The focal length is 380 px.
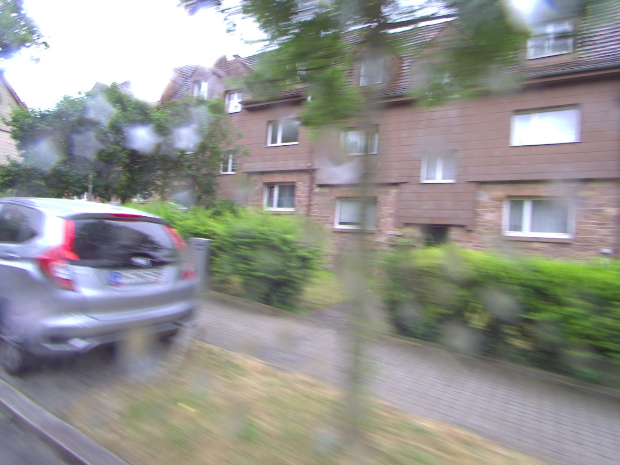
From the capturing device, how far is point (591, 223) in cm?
1085

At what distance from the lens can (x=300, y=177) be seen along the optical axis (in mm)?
15945

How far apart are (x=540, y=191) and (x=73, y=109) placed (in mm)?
14295

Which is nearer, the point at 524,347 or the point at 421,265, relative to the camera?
the point at 421,265

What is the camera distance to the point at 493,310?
16.9 ft

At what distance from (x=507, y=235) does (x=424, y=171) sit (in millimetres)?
3405

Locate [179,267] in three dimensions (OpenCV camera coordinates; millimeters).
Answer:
(-1355, 345, 3946)

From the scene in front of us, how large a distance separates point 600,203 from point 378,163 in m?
11.2

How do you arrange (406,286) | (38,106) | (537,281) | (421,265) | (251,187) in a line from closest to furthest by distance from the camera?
(537,281)
(421,265)
(406,286)
(38,106)
(251,187)

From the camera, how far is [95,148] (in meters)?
12.8

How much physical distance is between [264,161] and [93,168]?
662cm

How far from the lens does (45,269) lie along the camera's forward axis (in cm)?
308

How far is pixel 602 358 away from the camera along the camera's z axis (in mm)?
4492

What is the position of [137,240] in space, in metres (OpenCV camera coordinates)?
(-1.63, 0.07, 3.62)

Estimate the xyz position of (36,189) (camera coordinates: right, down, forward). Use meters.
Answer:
(-8.28, -1.24, 11.57)

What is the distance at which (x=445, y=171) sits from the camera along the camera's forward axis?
1310 cm

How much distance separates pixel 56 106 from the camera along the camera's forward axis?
460 inches

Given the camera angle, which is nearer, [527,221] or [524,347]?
[524,347]

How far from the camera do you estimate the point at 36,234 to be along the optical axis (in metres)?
3.19

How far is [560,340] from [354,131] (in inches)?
152

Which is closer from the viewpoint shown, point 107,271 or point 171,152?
point 107,271

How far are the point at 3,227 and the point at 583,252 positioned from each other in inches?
510

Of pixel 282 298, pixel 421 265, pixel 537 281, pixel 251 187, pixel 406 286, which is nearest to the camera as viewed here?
pixel 537 281
